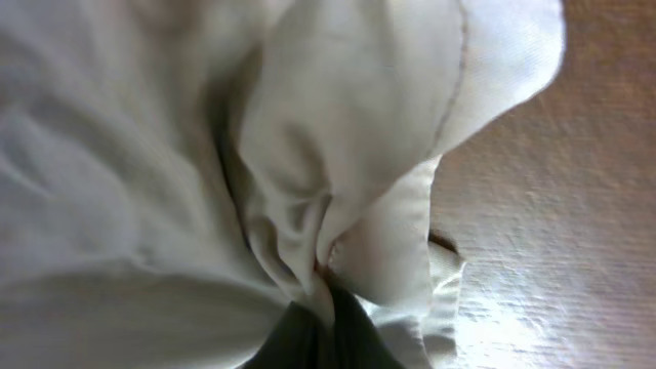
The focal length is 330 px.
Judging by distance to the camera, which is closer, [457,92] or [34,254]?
[457,92]

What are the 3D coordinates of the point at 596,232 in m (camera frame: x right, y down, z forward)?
(0.073, 0.013, 0.089)

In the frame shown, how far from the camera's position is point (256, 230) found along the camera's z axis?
10.1 cm

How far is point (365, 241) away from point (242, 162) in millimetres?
42

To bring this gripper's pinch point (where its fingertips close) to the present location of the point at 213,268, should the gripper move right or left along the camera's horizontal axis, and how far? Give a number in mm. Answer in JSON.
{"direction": "left", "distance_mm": 36}

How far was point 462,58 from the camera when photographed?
0.085 meters

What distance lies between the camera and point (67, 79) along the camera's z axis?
9.3 cm

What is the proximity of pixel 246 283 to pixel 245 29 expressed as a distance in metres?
0.076

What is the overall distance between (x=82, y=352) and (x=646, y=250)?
0.178m

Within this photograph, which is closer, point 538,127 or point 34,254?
point 538,127

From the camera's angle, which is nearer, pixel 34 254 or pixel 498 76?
pixel 498 76

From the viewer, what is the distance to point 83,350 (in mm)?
115

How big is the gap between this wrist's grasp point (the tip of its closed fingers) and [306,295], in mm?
7

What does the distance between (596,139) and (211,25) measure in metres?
0.105

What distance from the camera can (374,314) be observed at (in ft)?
0.325

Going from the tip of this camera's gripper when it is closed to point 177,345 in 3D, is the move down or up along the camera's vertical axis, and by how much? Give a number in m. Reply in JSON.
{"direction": "down", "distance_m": 0.022}

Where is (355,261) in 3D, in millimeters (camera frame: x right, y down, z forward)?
(9, 23, 97)

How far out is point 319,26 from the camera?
0.281 feet

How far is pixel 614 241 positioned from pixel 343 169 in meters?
0.076

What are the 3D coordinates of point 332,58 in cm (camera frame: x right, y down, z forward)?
(0.2, -3.3, 8.8)

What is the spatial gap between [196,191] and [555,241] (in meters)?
0.103

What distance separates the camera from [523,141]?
3.40 inches

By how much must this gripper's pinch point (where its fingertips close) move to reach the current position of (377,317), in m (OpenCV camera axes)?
(0.016, 0.005, 0.005)

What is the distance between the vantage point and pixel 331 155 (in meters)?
0.093

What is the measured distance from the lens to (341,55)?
0.286 ft
